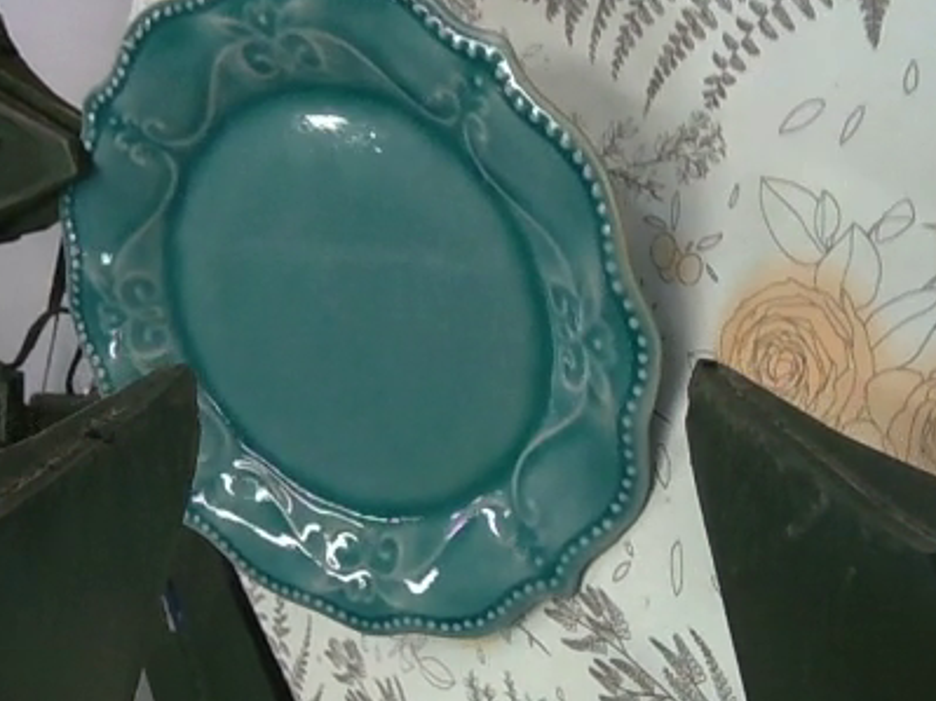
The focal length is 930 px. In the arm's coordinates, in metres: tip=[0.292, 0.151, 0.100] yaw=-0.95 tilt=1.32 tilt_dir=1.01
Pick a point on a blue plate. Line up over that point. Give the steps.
Blue plate: at (334, 214)
Spot straight below the gripper: (801, 411)
Gap right in the image ≈ -0.102 m
Gap up in the image ≈ 0.059 m
Image right, in the arm's axes = (cos(yaw), sin(yaw)) = (cos(-0.95), sin(-0.95)) = (0.582, -0.813)
Image up, in the arm's axes = (-sin(yaw), cos(yaw)) = (0.813, 0.582)
Move = gap right * image right + gap up * image up = -0.102 * (0.582, -0.813) + 0.059 * (0.813, 0.582) = (-0.011, 0.117) m
New position = tip + move = (0.292, 0.151) + (-0.011, 0.117) = (0.281, 0.268) m
Distance to move = sqrt((-0.011)^2 + 0.117^2) = 0.118 m
Lined up already (within 0.02 m)? 0.118 >= 0.02, so no
